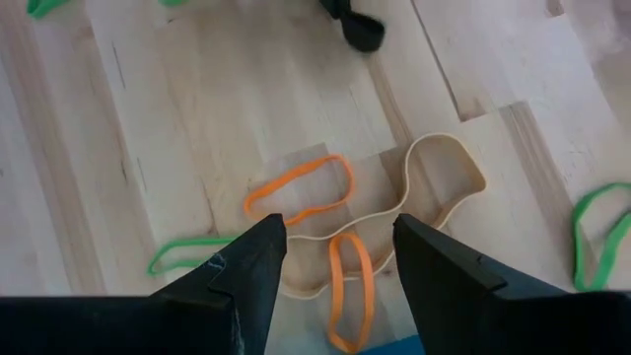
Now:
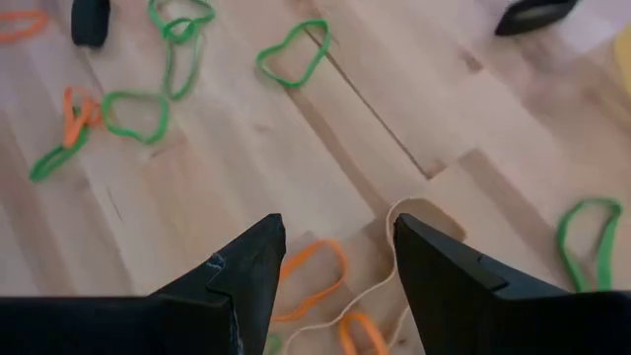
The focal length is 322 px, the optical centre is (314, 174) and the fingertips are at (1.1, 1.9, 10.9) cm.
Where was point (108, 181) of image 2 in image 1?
[115, 38]
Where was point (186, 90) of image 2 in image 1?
out of view
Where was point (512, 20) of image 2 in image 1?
out of view
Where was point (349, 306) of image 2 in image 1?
[345, 226]
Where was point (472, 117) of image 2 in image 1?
[531, 67]
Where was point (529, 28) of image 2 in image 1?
out of view
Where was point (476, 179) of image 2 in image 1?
[511, 134]
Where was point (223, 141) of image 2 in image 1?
[251, 23]
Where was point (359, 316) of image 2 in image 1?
[353, 238]
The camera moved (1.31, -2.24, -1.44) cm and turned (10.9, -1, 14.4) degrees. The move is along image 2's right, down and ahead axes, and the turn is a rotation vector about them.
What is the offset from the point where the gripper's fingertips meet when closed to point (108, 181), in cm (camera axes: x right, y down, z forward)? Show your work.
Same point in image 1: (115, 38)
Lens distortion: small, but there's too little parallax to triangulate reliably
Depth by eye ≈ 26.4 cm
Right of the camera = (x - centre x) · depth / focal length = (108 - 314) · 26.4 / 322 = -16.9 cm
Down from the camera = (y - centre y) · depth / focal length = (181 - 174) · 26.4 / 322 = 0.6 cm
Offset = (right, down, depth) - fingertips = (-16.9, 0.6, 26.4) - (1.1, 1.9, 10.9) = (-18.0, -1.3, 15.5) cm
Between the fingers? no
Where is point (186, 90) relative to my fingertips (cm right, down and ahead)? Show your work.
Same point in image 1: out of view, so can't triangulate
Depth by eye ≈ 27.3 cm
Right of the camera = (x - centre x) · depth / focal length = (186 - 314) · 27.3 / 322 = -10.9 cm
Down from the camera = (y - centre y) · depth / focal length = (90 - 174) · 27.3 / 322 = -7.1 cm
Offset = (right, down, depth) - fingertips = (-10.9, -7.1, 27.3) - (1.1, 1.9, 10.9) = (-12.0, -9.0, 16.4) cm
Between the fingers? no
